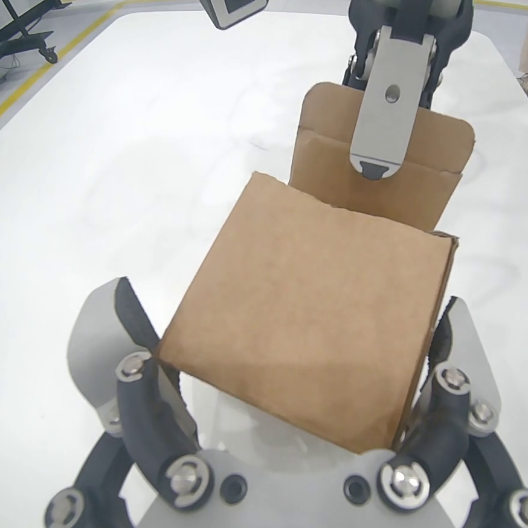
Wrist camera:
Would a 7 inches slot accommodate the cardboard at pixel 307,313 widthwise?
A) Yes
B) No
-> A
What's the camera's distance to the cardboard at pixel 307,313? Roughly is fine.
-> 4 inches.
